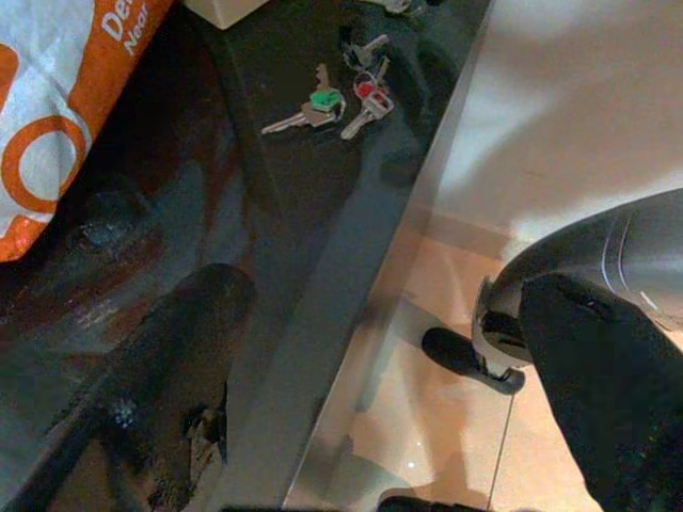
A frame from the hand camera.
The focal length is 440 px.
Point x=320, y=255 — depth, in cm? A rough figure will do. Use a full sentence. Point x=320, y=255 appears at a camera distance of 26 cm.
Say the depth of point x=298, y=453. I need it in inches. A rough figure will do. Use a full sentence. From the viewpoint of this photo, point x=298, y=453 is 9 in away.
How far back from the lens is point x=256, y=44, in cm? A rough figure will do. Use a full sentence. From where the picture was taken, point x=256, y=44 is about 33 cm away.
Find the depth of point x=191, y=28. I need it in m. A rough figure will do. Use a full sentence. Point x=191, y=28 appears at a camera distance of 0.33 m.
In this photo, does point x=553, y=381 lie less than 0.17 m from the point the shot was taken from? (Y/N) Y
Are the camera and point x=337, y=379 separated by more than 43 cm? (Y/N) N
